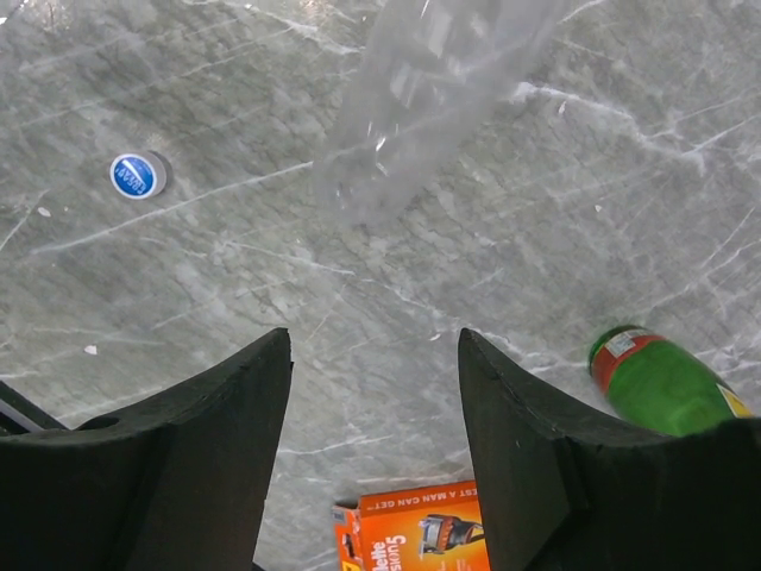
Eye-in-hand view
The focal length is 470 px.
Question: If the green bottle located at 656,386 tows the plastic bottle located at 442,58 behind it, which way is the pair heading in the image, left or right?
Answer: right

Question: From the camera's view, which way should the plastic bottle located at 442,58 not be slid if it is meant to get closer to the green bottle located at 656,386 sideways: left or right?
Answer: left

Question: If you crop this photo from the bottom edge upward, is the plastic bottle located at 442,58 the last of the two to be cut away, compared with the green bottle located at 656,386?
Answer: yes

